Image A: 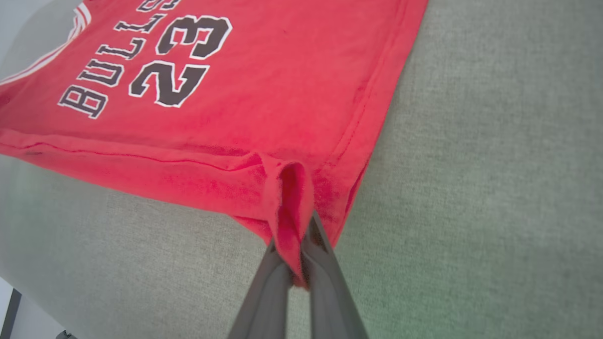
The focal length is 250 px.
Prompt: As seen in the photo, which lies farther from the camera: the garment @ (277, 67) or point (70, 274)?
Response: point (70, 274)

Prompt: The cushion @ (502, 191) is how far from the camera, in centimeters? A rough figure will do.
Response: 13 cm

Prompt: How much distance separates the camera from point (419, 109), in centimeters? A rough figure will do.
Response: 15 cm

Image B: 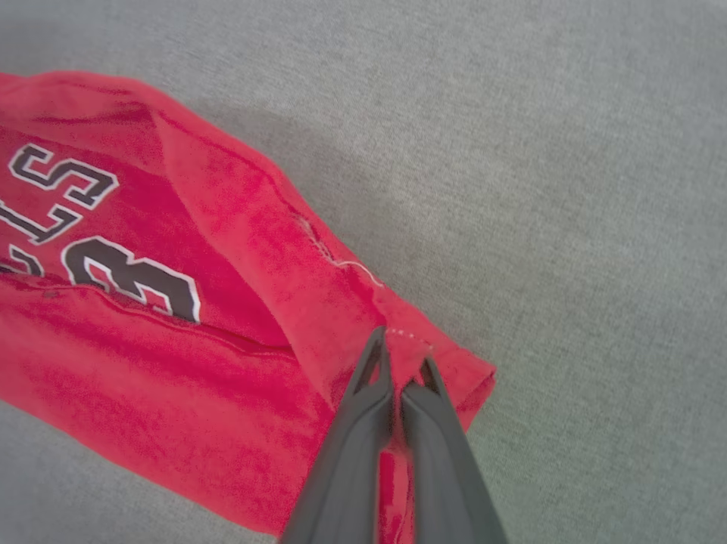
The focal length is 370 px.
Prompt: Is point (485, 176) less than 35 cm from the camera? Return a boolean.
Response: true

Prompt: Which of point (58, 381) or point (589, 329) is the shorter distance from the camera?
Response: point (589, 329)

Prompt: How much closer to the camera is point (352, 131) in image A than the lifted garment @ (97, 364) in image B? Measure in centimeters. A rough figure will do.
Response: 3 cm

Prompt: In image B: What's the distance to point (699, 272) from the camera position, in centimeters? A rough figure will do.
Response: 17 cm

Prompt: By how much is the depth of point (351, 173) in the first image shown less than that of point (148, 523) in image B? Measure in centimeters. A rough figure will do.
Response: 5 cm

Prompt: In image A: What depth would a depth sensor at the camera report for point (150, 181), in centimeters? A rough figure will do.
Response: 18 cm

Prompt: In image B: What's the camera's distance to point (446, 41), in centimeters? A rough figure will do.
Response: 21 cm

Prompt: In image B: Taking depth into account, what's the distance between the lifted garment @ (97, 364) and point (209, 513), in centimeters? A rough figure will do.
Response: 10 cm

